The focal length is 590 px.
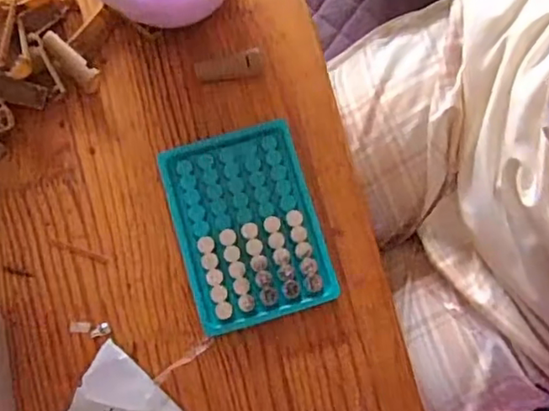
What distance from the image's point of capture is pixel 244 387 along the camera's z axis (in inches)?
15.65

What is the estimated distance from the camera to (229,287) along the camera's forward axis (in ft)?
1.300

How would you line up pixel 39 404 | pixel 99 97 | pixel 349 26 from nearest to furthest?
1. pixel 39 404
2. pixel 99 97
3. pixel 349 26

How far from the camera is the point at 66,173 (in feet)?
1.394

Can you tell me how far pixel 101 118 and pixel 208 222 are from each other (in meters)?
0.114

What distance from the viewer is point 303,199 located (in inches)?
16.24

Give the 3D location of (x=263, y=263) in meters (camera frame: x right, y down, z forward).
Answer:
(-0.007, 0.039, 0.400)

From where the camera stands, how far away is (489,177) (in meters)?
0.418

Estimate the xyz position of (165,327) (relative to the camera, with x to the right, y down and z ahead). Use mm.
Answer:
(-75, 83, 404)

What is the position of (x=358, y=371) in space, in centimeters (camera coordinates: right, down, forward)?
(5.7, 11.2, 39.8)

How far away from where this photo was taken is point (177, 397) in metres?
0.394

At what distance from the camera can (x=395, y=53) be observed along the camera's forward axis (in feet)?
1.482

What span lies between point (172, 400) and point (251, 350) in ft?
0.202

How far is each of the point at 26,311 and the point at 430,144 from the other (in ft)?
1.017

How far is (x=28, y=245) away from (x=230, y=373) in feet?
0.545

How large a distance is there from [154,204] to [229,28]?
0.470 feet

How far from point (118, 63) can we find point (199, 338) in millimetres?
209

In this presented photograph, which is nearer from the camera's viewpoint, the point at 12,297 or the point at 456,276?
the point at 12,297

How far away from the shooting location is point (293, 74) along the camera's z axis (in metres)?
0.438

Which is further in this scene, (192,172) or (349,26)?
(349,26)

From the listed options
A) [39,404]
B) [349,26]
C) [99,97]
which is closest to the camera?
[39,404]

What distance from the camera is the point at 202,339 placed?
15.82 inches
